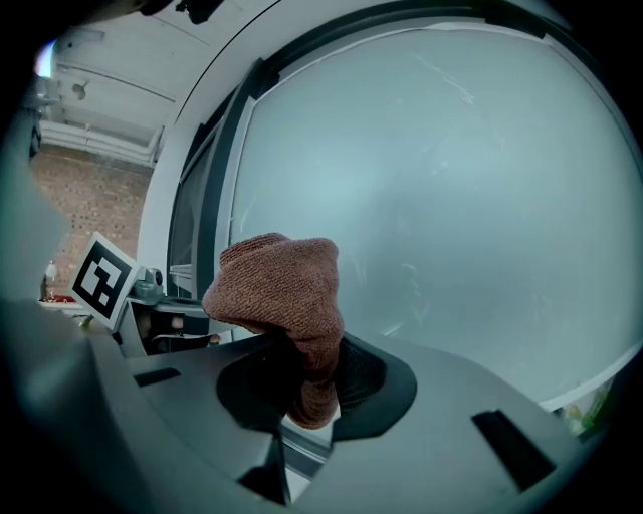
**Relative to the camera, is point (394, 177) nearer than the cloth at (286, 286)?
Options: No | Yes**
No

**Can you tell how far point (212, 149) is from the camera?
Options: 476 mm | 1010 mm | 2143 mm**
476 mm

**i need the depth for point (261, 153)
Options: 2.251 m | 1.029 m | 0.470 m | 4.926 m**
0.470 m

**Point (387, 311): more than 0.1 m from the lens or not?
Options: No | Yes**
Yes

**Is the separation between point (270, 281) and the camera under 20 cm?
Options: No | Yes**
Yes

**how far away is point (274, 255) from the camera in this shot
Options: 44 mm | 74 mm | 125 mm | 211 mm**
74 mm

